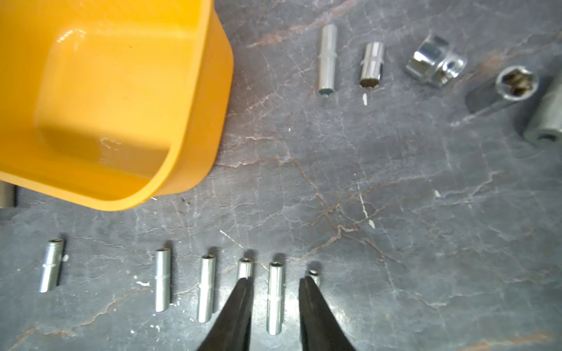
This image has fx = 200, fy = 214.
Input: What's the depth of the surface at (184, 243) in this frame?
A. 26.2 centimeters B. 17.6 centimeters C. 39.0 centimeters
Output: B. 17.6 centimeters
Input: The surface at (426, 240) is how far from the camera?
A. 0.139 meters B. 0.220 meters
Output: A. 0.139 meters
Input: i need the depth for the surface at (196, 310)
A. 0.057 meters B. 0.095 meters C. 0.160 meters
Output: C. 0.160 meters
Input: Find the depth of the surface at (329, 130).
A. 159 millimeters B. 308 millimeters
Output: A. 159 millimeters
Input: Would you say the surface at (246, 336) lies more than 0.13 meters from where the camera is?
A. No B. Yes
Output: A. No
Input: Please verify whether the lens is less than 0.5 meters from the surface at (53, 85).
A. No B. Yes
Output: B. Yes
